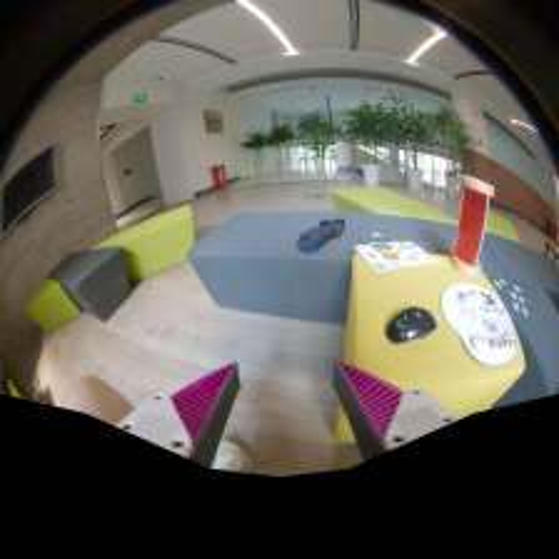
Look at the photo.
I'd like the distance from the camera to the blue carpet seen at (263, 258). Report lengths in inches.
~29.1 inches
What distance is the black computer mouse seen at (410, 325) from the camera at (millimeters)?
~299 millimeters
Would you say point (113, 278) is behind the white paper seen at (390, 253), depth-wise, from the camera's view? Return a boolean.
True
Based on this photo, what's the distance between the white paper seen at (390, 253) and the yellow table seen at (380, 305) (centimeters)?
~22.4 centimeters
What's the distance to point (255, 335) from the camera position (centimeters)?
~91.1 centimeters
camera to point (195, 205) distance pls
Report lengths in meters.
~3.668 meters
